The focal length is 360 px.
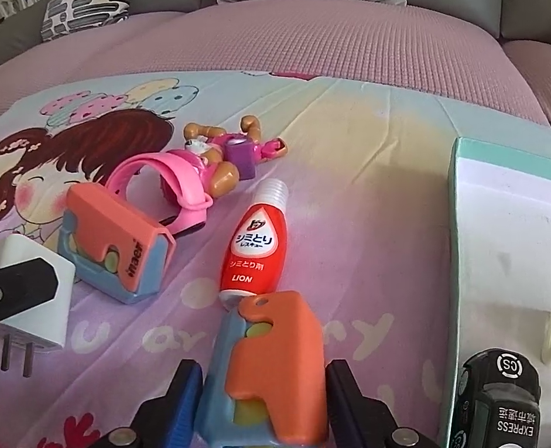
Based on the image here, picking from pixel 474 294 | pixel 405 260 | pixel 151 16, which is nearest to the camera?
pixel 474 294

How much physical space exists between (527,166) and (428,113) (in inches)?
4.11

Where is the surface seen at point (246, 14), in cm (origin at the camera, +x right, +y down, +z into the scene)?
(-4.6, -37.7, 56.5)

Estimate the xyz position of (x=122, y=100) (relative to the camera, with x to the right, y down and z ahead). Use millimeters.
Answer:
(-155, -132, 334)

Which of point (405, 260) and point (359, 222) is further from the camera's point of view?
point (359, 222)

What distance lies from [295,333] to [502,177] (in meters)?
0.167

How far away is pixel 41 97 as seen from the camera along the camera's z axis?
0.413 meters

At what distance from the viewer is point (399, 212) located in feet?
0.621

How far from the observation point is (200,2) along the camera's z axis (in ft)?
2.948

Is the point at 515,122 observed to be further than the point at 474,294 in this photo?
Yes

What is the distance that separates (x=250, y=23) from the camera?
0.517 m

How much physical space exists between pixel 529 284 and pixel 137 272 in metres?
0.189

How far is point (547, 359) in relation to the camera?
0.114m

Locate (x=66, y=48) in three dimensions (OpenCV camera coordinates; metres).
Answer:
(-0.526, -0.480, 0.743)

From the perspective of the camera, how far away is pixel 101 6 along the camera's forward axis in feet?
2.637

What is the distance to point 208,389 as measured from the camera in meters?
0.101

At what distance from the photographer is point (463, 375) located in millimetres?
116

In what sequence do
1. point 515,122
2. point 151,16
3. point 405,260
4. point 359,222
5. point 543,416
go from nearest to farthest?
point 543,416 < point 405,260 < point 359,222 < point 515,122 < point 151,16

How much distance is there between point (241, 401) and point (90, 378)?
0.279 ft

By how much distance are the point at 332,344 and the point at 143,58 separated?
50.4cm

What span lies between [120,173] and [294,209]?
0.319 ft

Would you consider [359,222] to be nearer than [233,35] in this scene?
Yes

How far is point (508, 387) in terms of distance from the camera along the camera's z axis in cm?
9.6
